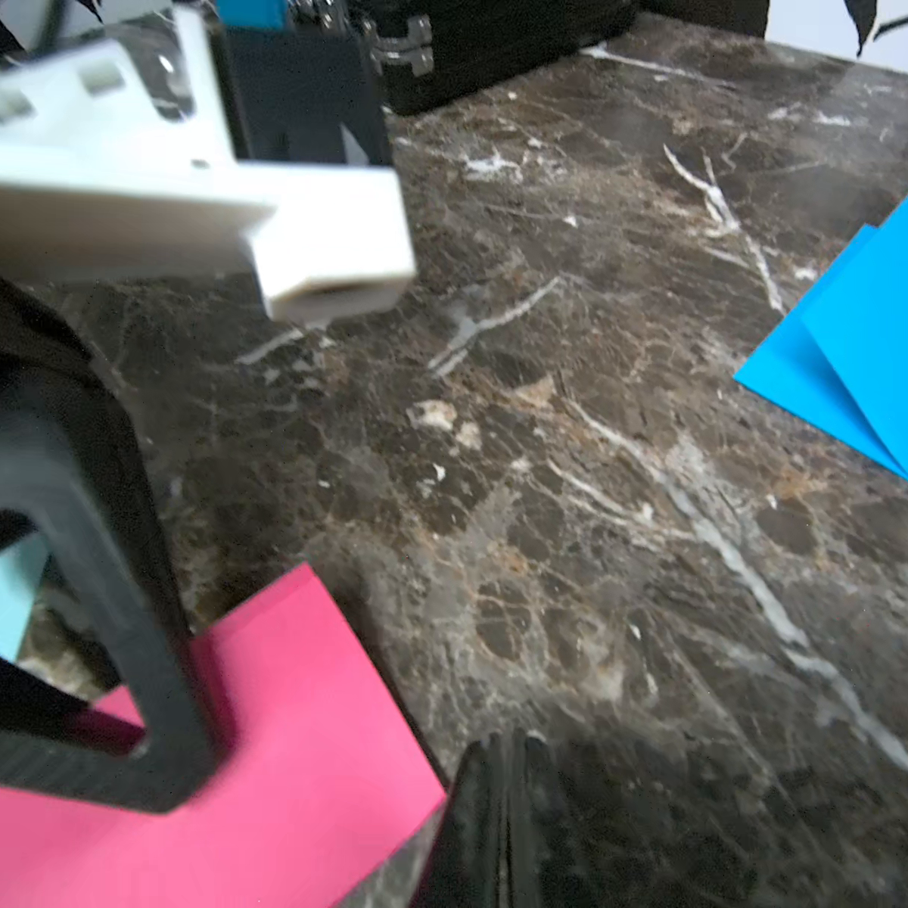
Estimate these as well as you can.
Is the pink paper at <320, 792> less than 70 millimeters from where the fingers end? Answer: Yep
